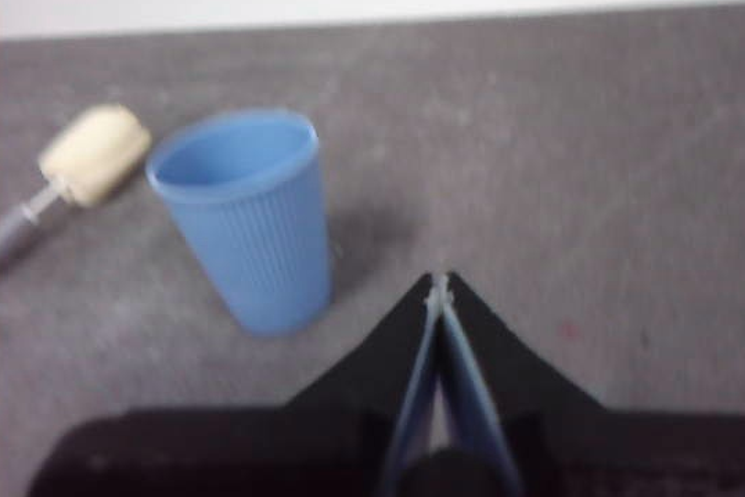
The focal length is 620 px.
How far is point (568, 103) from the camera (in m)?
0.549
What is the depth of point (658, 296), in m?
0.346
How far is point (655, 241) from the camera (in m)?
0.384
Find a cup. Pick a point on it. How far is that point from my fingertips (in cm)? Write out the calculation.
Where the fingertips would meet: pixel (439, 288), depth: about 13.4 cm
Cup: pixel (230, 205), depth: about 28.2 cm
Forward = object depth - fingertip depth = 28.2 - 13.4 = 14.8 cm
Right of the fingertips: about -9.4 cm
Down from the fingertips: about -0.9 cm
Straight-line distance = sqrt(forward^2 + right^2 + down^2) = sqrt(14.8^2 + (-9.4)^2 + (-0.9)^2) = 17.6 cm
